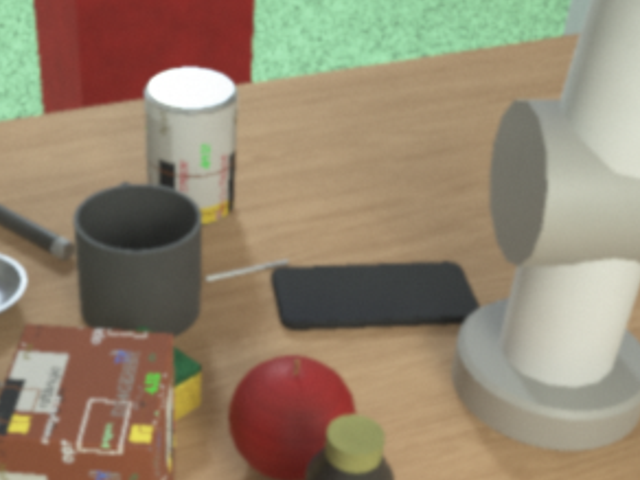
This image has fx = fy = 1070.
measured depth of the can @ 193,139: 83.7 cm.
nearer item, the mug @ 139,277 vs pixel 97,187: The mug @ 139,277.
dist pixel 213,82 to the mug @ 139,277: 21.0 cm.
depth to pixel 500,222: 67.8 cm.
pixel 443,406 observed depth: 72.7 cm.
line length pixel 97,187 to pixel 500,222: 39.7 cm.
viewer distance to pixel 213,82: 86.4 cm.
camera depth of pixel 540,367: 69.8 cm.
